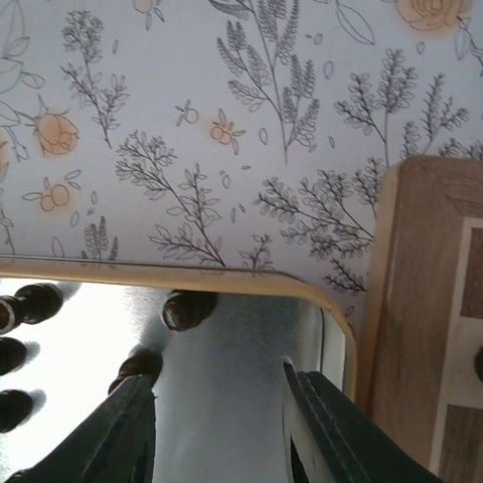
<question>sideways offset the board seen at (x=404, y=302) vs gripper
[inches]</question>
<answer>Approximately 2.4 in right.</answer>
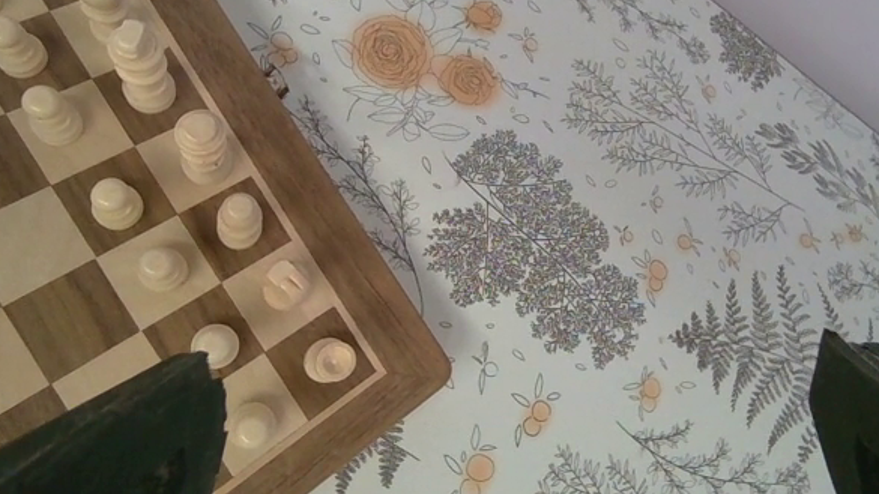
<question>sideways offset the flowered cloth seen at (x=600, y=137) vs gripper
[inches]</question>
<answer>Approximately 1.4 in right.</answer>
